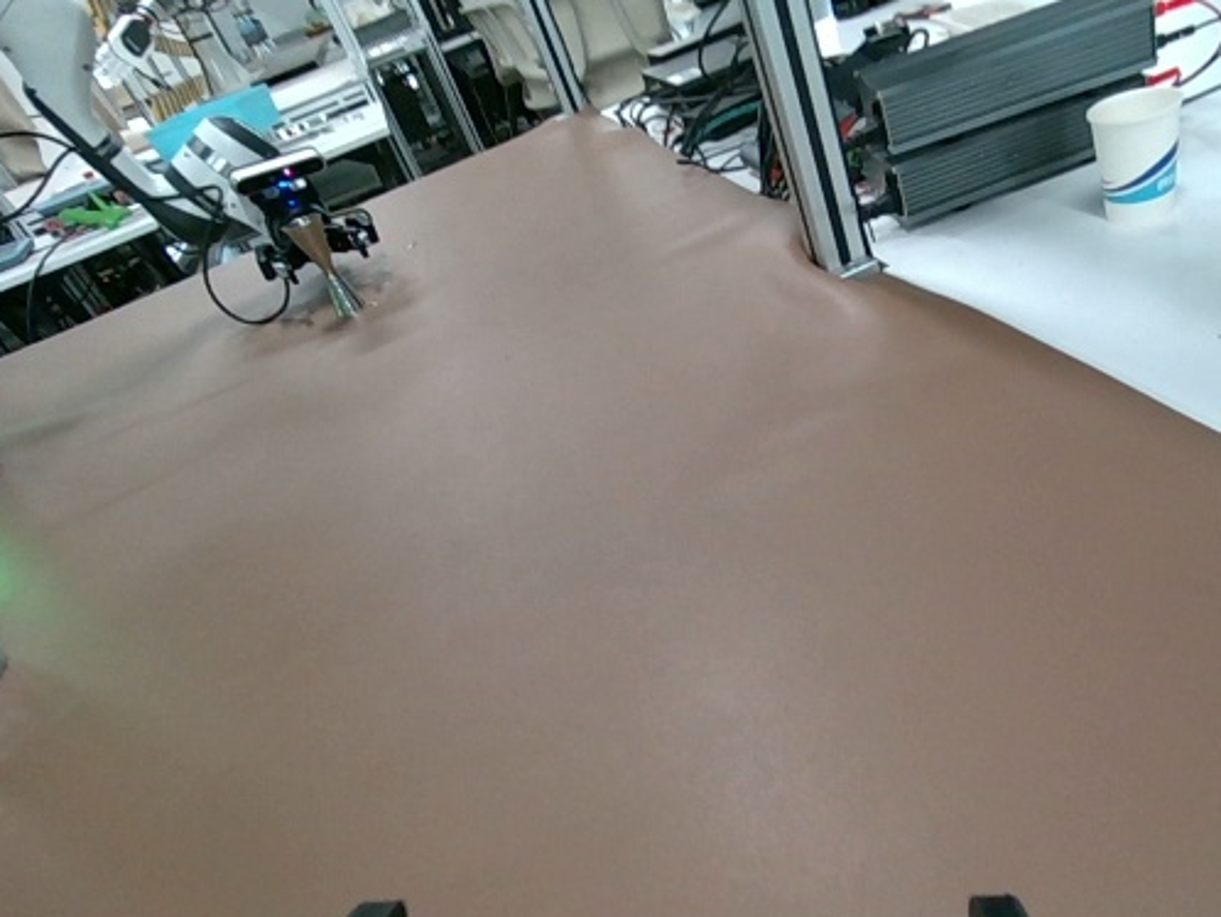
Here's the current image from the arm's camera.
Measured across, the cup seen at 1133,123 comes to 60 millimetres.
